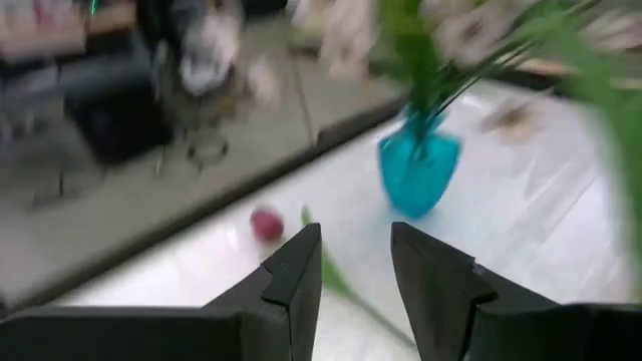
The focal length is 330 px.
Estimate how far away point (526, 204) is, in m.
0.409
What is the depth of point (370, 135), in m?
0.570
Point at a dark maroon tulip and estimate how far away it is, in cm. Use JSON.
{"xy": [267, 225], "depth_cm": 36.7}
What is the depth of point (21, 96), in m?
2.126
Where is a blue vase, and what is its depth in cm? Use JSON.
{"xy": [419, 171], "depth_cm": 35.1}
